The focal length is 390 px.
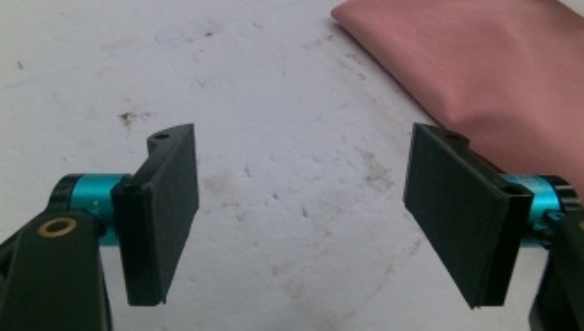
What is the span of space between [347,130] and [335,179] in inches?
1.30

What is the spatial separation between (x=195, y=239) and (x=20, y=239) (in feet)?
0.268

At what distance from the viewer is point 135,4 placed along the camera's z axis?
214 millimetres

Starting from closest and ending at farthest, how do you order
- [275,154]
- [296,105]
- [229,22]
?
[275,154], [296,105], [229,22]

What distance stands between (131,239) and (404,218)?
12.8 cm

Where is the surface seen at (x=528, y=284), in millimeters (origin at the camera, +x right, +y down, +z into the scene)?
(99, 50, 170)

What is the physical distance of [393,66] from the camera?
22.9 centimetres

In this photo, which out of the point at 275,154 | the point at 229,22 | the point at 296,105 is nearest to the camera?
the point at 275,154

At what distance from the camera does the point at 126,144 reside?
0.519ft

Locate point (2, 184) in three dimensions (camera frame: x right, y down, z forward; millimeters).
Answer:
(-106, 7, 134)

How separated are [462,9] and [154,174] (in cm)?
24.9

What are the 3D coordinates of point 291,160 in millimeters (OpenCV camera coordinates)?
(-1, -3, 176)

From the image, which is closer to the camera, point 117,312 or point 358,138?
point 117,312

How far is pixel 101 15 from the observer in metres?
0.201

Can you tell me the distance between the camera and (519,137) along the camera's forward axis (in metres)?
0.193

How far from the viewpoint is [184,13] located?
0.220m

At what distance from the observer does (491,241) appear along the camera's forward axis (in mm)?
78

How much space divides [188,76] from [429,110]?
0.437 feet

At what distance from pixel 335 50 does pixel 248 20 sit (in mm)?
56

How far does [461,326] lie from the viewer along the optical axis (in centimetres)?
15.1

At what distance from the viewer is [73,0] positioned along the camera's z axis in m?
0.202

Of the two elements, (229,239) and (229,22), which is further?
(229,22)
